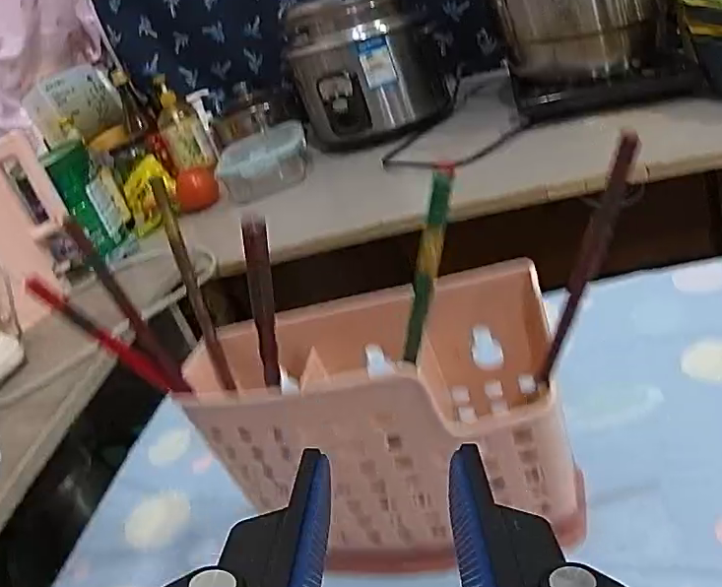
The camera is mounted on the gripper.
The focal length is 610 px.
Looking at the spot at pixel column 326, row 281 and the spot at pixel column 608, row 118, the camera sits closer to the spot at pixel column 608, row 118.
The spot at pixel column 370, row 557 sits 33.1 cm from the camera.
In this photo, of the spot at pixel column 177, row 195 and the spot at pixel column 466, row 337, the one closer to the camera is the spot at pixel column 466, row 337.
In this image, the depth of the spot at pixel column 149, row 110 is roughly 117.3 cm.
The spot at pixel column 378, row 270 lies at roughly 87.3 cm from the camera.
